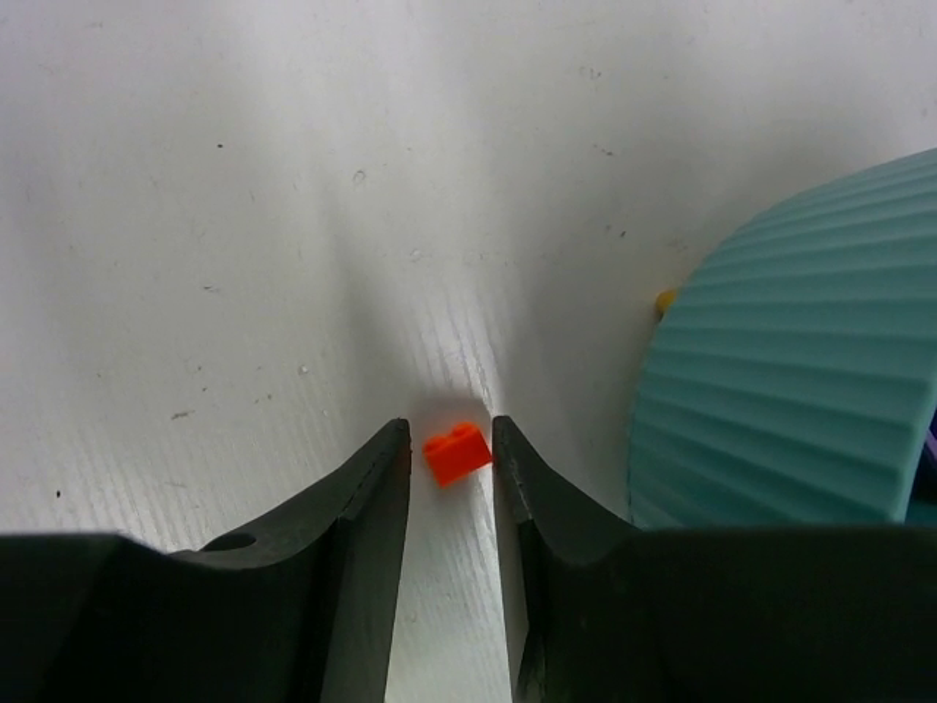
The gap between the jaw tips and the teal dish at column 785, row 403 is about 80mm.
